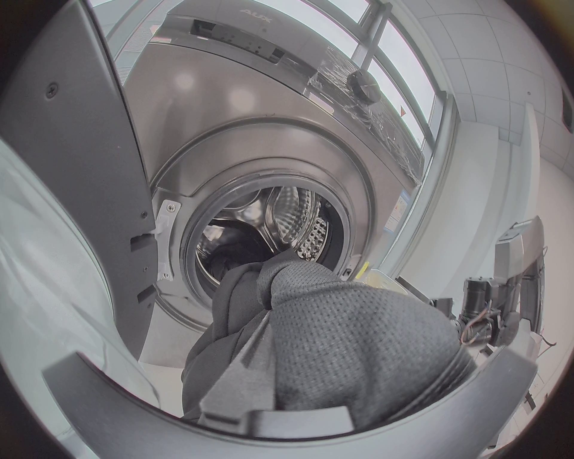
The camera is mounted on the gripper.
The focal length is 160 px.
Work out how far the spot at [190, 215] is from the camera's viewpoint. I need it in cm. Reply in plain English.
Relative to the camera, the spot at [190, 215] sits at a depth of 18.4 cm.
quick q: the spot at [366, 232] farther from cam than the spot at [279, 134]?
Yes
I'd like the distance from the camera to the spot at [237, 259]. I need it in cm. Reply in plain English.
The range from the camera to the spot at [237, 259] is 51.8 cm.
